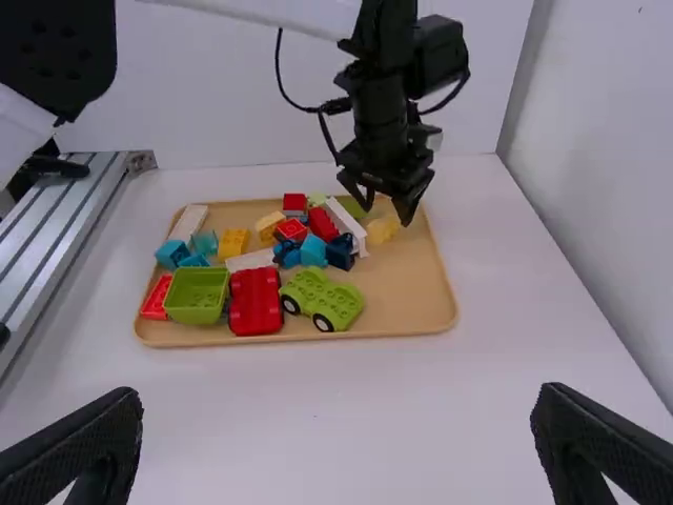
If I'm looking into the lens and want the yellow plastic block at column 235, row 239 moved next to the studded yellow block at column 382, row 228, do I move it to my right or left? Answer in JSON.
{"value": "left"}
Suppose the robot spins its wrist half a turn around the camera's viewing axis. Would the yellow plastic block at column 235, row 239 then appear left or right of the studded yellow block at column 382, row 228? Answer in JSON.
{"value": "right"}
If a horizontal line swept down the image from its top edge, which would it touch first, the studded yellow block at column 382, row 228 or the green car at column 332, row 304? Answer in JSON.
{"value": "the studded yellow block"}
